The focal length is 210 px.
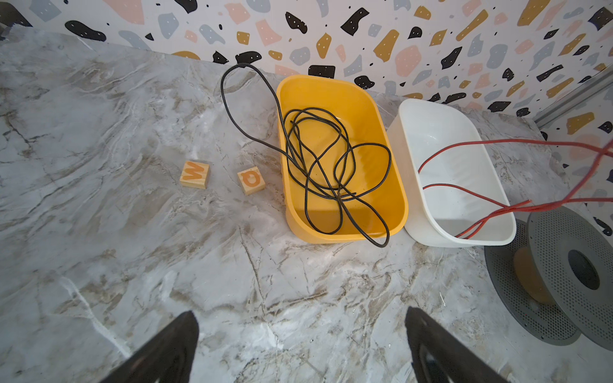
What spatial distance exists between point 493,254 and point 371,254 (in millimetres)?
232

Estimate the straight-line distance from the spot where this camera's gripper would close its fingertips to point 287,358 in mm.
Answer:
184

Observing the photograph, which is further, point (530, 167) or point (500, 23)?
point (530, 167)

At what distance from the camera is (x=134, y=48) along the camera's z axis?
0.351 metres

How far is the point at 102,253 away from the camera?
0.771 ft

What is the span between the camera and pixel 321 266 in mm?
288

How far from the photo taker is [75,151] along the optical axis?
0.880 ft

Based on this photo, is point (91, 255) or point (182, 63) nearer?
point (91, 255)

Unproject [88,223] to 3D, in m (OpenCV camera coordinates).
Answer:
(-0.241, 0.022, 0.242)

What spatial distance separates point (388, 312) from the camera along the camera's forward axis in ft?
0.943

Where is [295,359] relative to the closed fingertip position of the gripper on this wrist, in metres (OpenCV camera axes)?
(-0.007, 0.114, 0.147)

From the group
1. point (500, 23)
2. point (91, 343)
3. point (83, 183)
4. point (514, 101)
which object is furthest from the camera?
point (514, 101)

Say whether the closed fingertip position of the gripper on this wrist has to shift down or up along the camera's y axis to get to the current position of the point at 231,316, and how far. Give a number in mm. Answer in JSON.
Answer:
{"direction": "down", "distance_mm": 69}

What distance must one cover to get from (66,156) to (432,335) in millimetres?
396

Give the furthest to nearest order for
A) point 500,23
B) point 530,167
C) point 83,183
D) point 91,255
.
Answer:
point 530,167 → point 500,23 → point 83,183 → point 91,255

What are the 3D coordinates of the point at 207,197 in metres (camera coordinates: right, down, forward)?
(-0.126, -0.006, 0.287)

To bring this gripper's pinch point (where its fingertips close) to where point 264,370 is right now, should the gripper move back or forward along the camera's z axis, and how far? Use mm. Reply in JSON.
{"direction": "forward", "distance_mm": 136}

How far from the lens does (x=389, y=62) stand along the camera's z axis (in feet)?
1.447

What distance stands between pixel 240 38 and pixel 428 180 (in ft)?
1.351

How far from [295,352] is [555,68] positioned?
30.31 inches

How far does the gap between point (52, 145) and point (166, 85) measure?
0.160 meters

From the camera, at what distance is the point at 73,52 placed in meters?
0.321

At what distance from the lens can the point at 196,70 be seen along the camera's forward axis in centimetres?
36.6

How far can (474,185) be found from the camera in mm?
378

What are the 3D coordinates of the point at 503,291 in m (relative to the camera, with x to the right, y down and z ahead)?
(0.324, 0.133, 0.346)

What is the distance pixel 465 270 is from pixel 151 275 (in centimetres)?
44.1

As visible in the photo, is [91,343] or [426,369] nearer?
[426,369]
